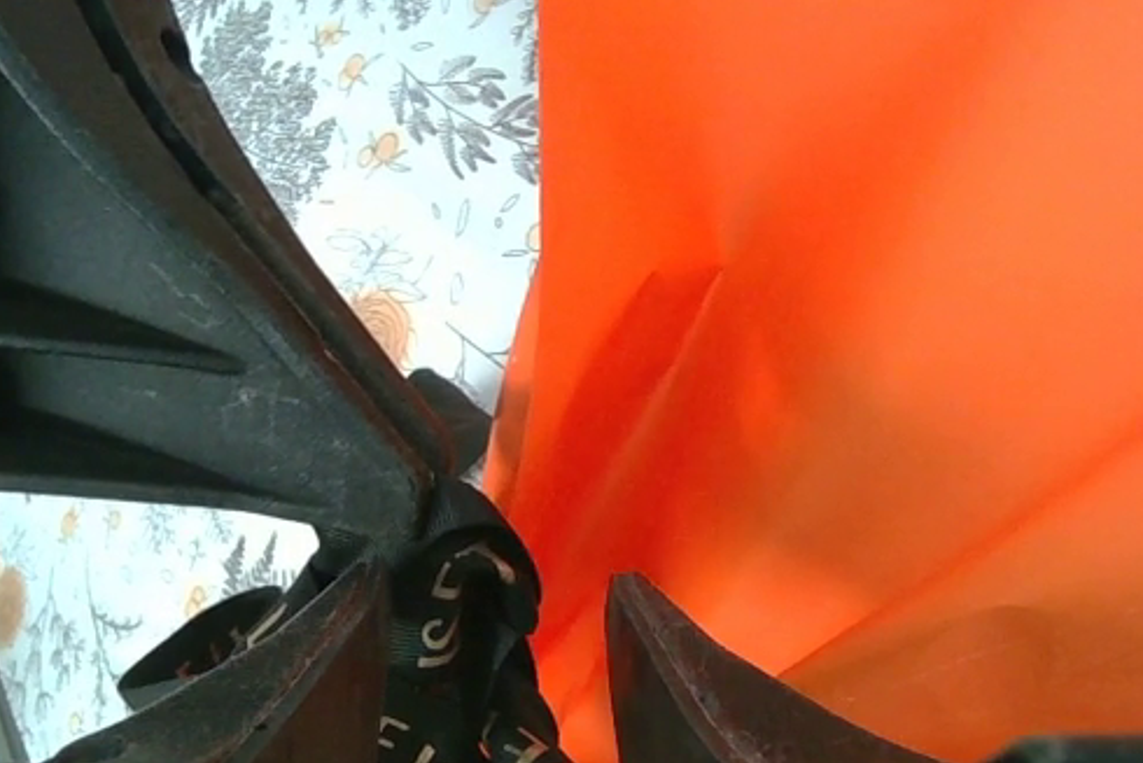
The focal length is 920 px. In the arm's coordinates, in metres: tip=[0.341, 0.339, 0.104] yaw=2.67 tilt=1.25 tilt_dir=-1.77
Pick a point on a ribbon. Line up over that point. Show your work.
Ribbon: pixel (458, 696)
Where the gripper would land: (670, 622)
Gap right in the picture ≈ -0.016 m
Gap up in the picture ≈ -0.016 m
Picture right, in the arm's axes = (cos(yaw), sin(yaw)) = (cos(2.67), sin(2.67)) = (-0.891, 0.454)
Picture up, in the arm's axes = (-sin(yaw), cos(yaw)) = (-0.454, -0.891)
Move = gap right × picture right + gap up × picture up = -0.016 × (-0.891, 0.454) + (-0.016) × (-0.454, -0.891) = (0.022, 0.007) m
Target = tip + move = (0.341, 0.339) + (0.022, 0.007) = (0.363, 0.346) m
Distance to move = √(0.022² + 0.007²) = 0.023 m
Already lined up (within 0.02 m)? 0.023 ≥ 0.02, so no
